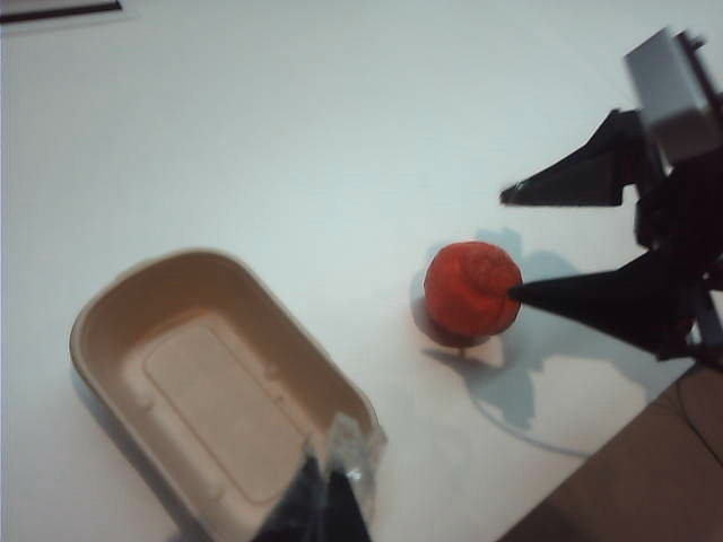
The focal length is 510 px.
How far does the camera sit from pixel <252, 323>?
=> 13.8 in
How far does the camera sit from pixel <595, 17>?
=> 29.8 in
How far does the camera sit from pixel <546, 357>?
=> 16.6 in
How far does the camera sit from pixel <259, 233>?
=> 16.3 in
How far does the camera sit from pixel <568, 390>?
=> 16.1 in
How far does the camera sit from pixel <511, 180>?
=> 20.7 in
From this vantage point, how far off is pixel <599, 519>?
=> 38.8 in
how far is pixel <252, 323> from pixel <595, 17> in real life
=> 27.8 in
